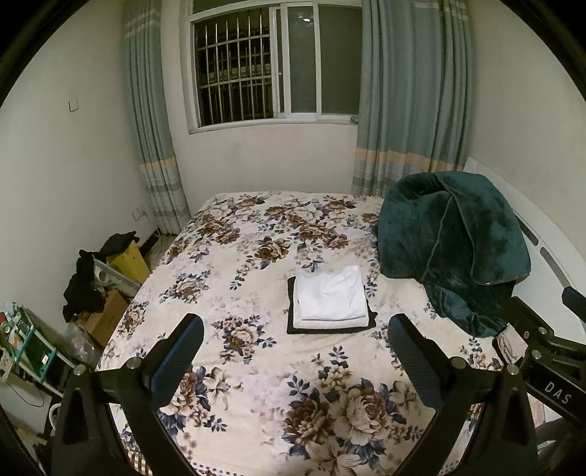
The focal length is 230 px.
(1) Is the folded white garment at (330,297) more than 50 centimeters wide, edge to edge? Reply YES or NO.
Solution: NO.
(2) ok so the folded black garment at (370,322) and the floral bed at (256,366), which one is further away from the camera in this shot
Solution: The folded black garment.
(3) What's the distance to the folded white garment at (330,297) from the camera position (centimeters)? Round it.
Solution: 74 centimeters.
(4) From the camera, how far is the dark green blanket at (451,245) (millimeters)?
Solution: 817 millimeters.
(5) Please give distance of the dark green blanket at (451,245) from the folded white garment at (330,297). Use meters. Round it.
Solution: 0.61 meters.
